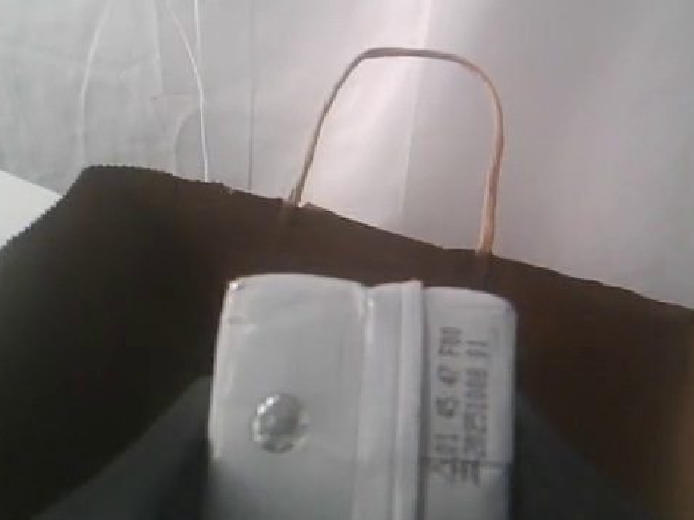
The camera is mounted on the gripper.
Camera distance of pixel x=578, y=192 (m)? A rough figure will do.
0.54m
I'm trying to figure out how much farther back pixel x=99, y=120 is than pixel x=649, y=71. Any idea (m)? A rough figure will do.
0.28m
What's the distance between pixel x=649, y=71 and pixel x=166, y=438 (m)? A rough figure will do.
0.46m
Depth to pixel x=540, y=252, please. (Unit: m) A rough figure will do.
0.58m
Pixel x=374, y=37 vs pixel x=575, y=22, which is nearer the lens?
pixel x=575, y=22
Depth to pixel x=166, y=438, please. (Unit: m) A rough figure will do.
0.09m
